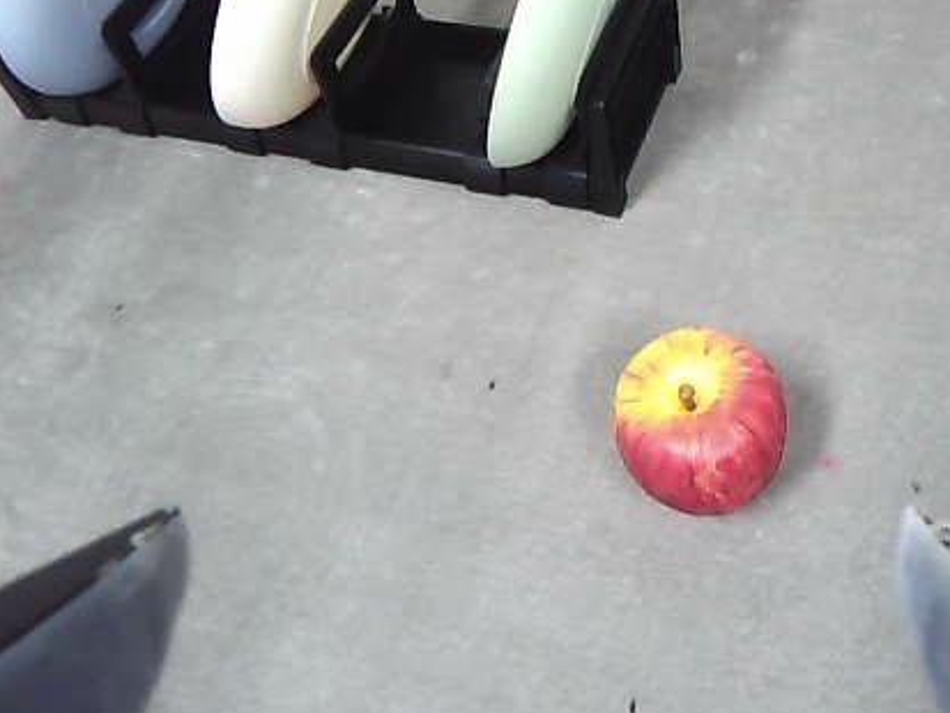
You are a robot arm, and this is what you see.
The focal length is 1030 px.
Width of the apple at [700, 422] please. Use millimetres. It's about 68 millimetres across.
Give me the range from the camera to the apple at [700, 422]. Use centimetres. About 39.7 centimetres.
